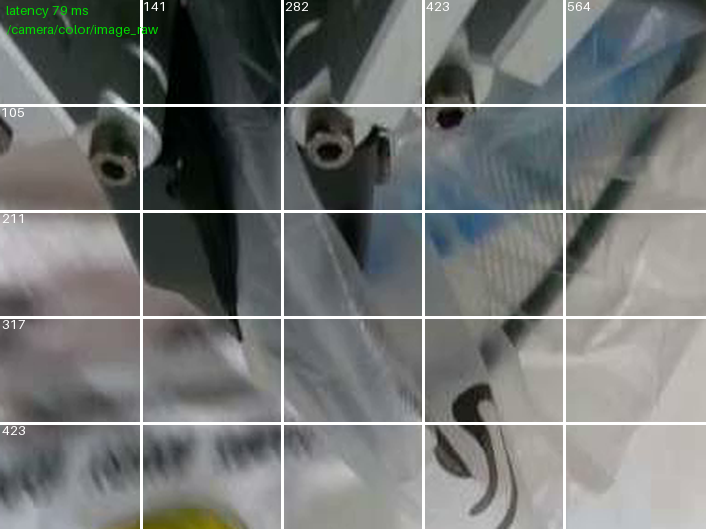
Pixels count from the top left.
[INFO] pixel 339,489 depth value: 42 centimetres
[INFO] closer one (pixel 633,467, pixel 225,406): pixel 225,406
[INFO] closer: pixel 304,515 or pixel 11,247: pixel 11,247
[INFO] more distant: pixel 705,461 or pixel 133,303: pixel 705,461
